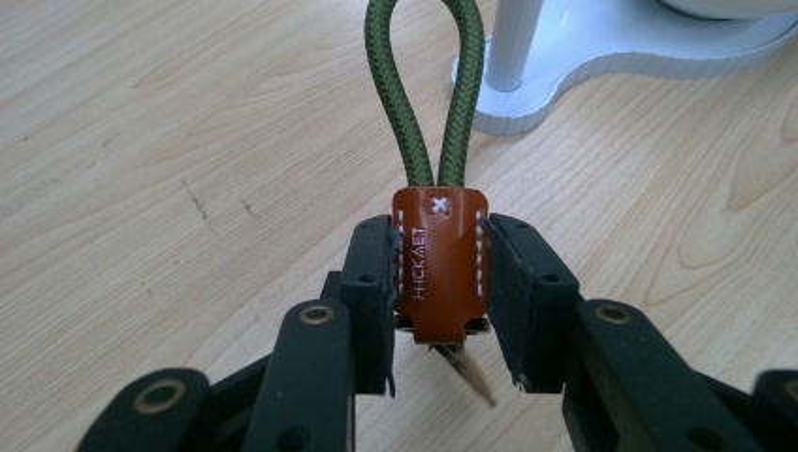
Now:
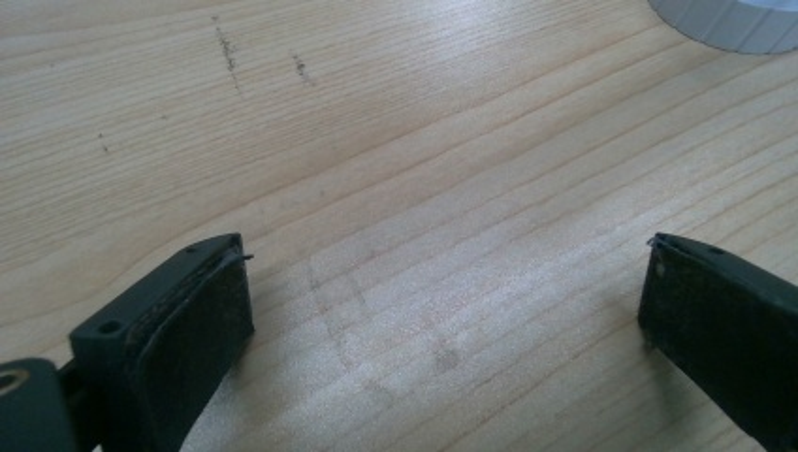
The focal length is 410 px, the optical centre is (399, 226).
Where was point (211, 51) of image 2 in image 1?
[189, 208]
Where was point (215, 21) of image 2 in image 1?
[184, 185]
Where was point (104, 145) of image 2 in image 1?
[147, 289]
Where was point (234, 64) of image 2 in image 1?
[206, 215]
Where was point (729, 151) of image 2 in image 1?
[499, 206]
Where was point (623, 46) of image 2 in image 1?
[438, 145]
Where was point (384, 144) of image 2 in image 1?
[310, 249]
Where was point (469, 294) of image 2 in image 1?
hidden
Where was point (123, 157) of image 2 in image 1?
[161, 294]
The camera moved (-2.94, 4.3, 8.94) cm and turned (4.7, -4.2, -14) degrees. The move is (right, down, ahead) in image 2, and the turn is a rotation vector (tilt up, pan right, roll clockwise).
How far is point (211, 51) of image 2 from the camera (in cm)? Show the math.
In image 1: (189, 208)
Lens distortion: small
Without the rotation = (189, 208) rotated by (-4.7, 4.2, 14) degrees = (232, 197)
Parallax in y = 197 - 51 = 146 px
Pixels from centre = 197 - 226 = -29 px
Depth = (focal length * move down - pixels from centre * move ahead) / parallax = (410 * 4.3 - (-29) * 8.94) / 146 = (1763 - (-259.26)) / 146 = 2022.26 / 146 = 13.9 cm
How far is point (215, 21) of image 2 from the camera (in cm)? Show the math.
In image 1: (184, 185)
Lens distortion: small
Without the rotation = (184, 185) rotated by (-4.7, 4.2, 14) degrees = (234, 174)
Parallax in y = 174 - 21 = 153 px
Pixels from centre = 174 - 226 = -52 px
Depth = (focal length * move down - pixels from centre * move ahead) / parallax = (410 * 4.3 - (-52) * 8.94) / 153 = (1763 - (-464.88)) / 153 = 2227.88 / 153 = 14.6 cm
